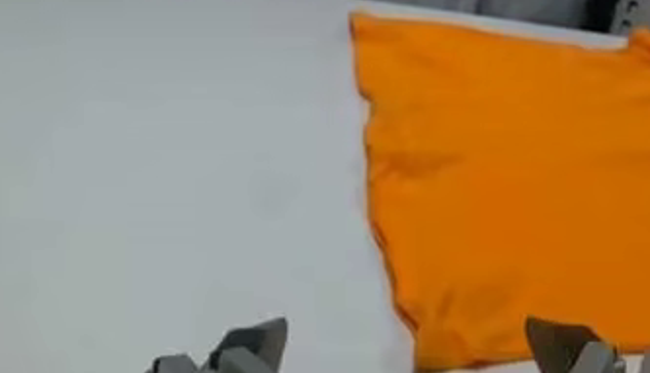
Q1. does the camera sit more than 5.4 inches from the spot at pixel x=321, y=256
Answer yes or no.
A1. Yes

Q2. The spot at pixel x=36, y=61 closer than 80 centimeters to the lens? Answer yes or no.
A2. Yes

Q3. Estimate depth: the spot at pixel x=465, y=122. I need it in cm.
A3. 45.5

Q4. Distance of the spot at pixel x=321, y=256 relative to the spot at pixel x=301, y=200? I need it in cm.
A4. 4.8

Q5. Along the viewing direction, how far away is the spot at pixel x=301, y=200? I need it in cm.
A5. 34.8

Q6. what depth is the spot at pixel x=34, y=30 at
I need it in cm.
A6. 50.2

